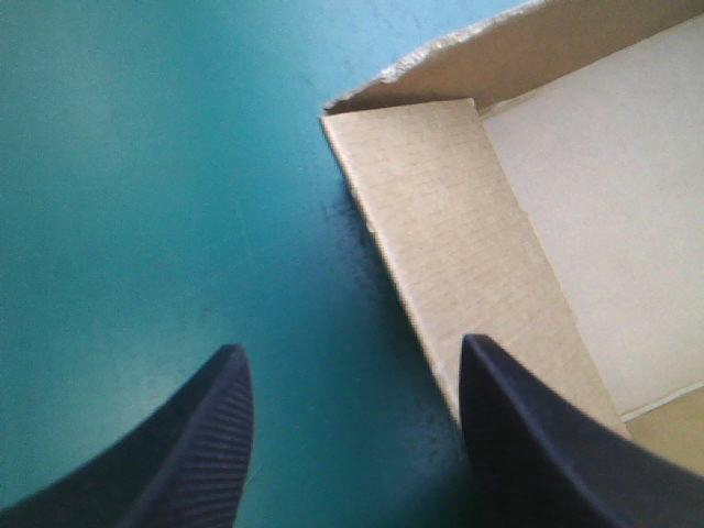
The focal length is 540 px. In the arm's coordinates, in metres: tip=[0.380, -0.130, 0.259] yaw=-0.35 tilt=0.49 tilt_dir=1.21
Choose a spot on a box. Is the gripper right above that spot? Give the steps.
Box: at (521, 160)
Going straight down, the gripper lands at: (350, 335)
Gap right in the picture ≈ 0.100 m
Gap up in the picture ≈ 0.095 m
Picture right, in the arm's axes = (cos(yaw), sin(yaw)) = (cos(-0.35), sin(-0.35)) = (0.939, -0.343)
Picture up, in the arm's axes = (-sin(yaw), cos(yaw)) = (0.343, 0.939)
Move = gap right · picture right + gap up · picture up = 0.100 · (0.939, -0.343) + 0.095 · (0.343, 0.939) = (0.126, 0.055) m
New position = tip + move = (0.380, -0.130) + (0.126, 0.055) = (0.506, -0.075) m
Distance to move = √(0.126² + 0.055²) = 0.137 m
Lined up (within 0.02 m)? 0.137 ≥ 0.02, so no
